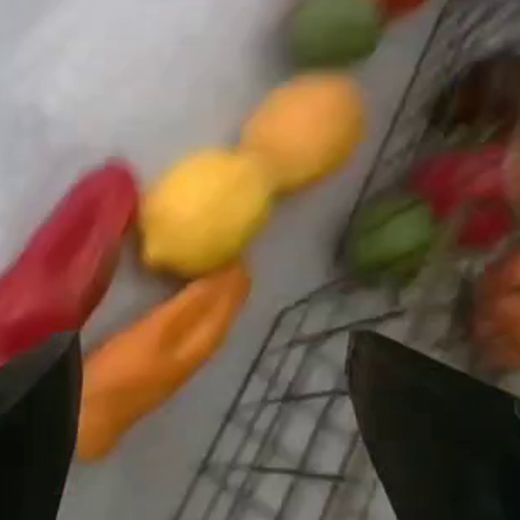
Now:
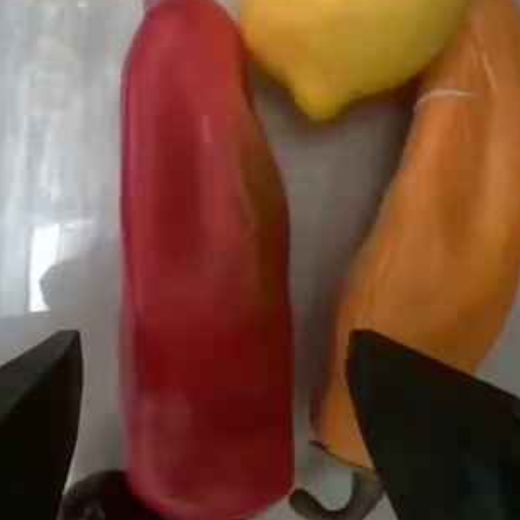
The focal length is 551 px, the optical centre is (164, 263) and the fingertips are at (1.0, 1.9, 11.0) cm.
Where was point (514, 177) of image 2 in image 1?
[202, 344]
